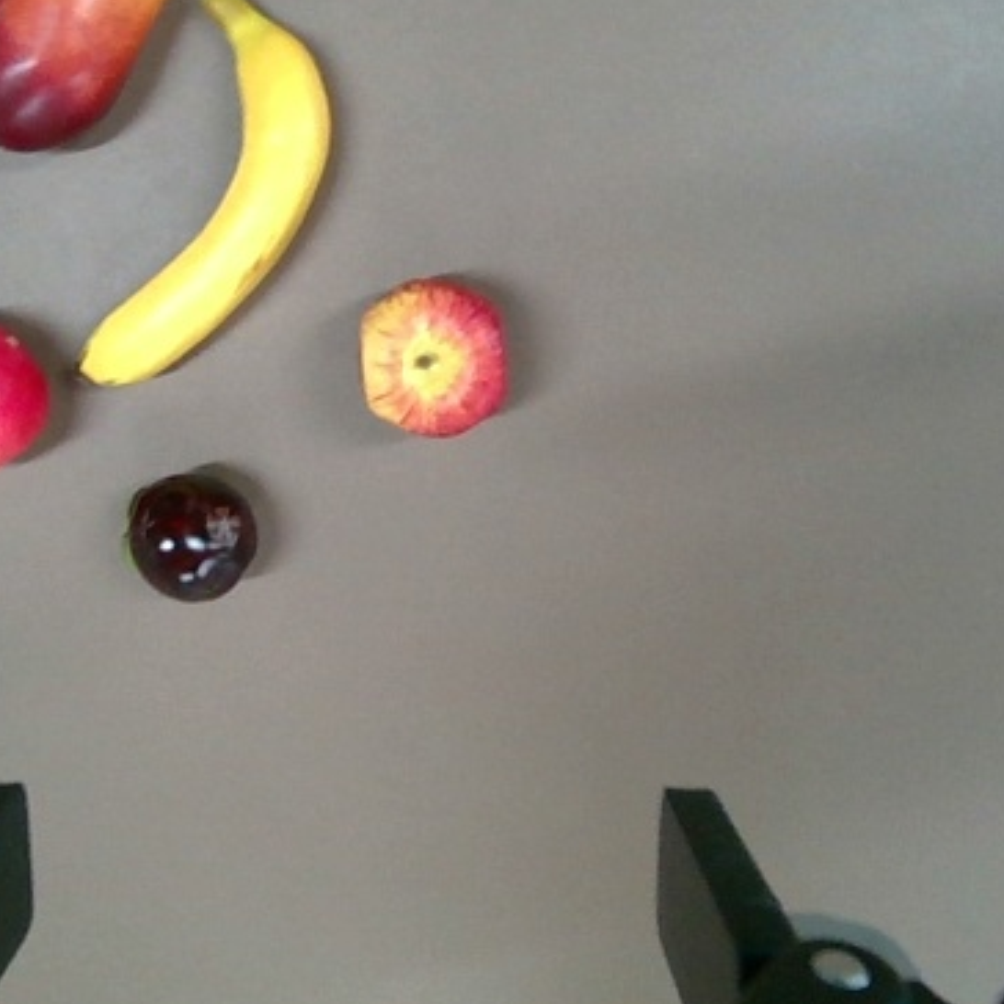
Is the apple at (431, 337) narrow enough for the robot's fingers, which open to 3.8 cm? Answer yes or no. No
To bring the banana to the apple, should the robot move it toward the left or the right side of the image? Right
